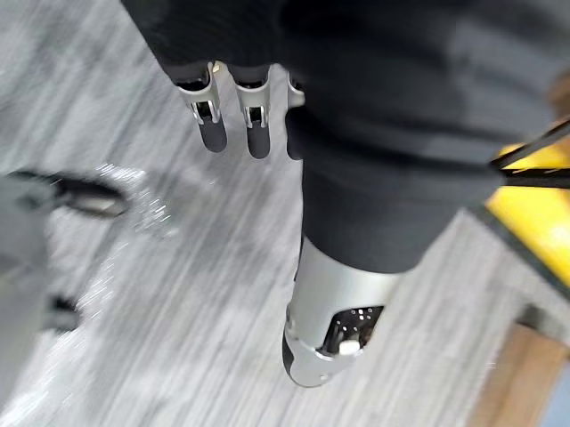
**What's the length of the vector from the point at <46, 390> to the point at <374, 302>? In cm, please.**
79.0

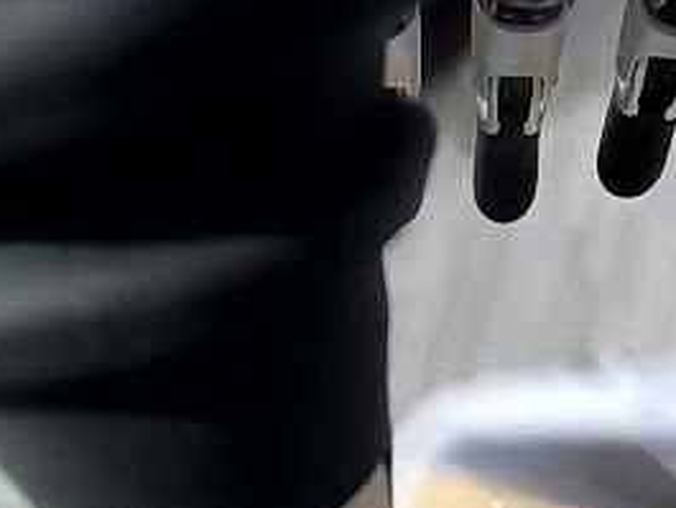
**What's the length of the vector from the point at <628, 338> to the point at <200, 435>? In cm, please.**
87.4

